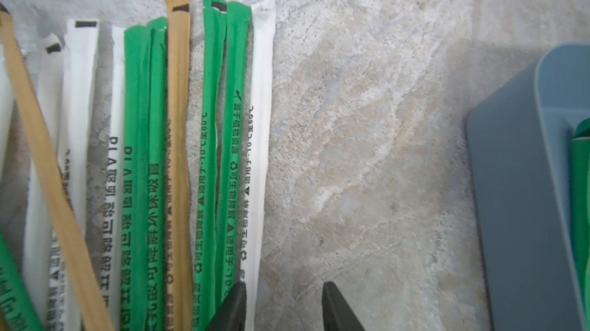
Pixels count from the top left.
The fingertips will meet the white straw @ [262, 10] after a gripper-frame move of 0.014 m left, 0.107 m up and 0.097 m forward.
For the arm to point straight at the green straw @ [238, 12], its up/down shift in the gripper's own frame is 0.105 m up.
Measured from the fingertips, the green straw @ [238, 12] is 0.144 m away.
